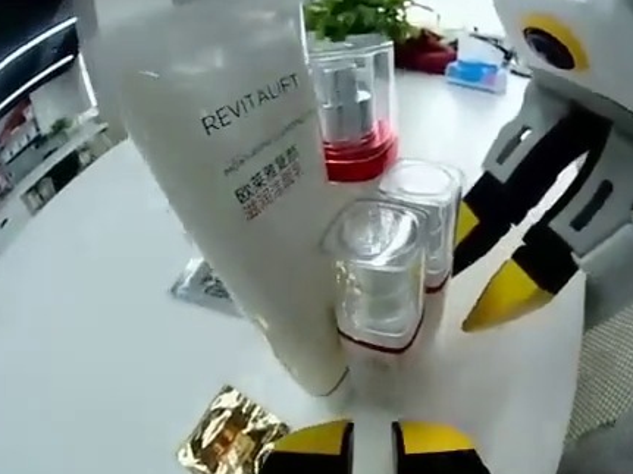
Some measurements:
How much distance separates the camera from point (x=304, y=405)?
Around 16.4 centimeters
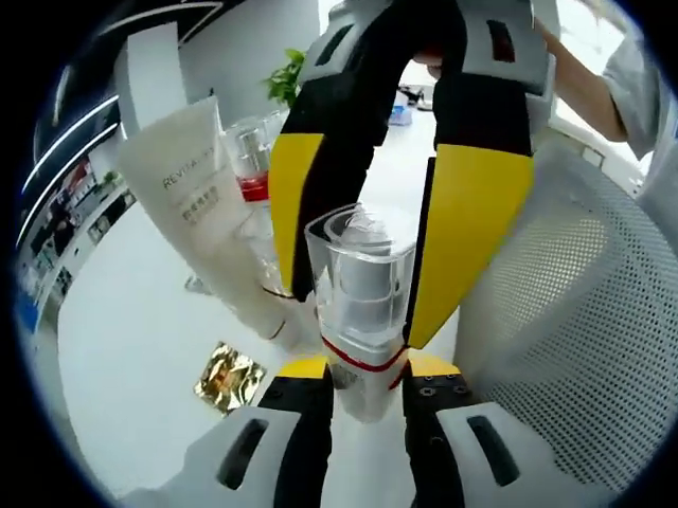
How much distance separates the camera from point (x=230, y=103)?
Around 186.3 centimeters
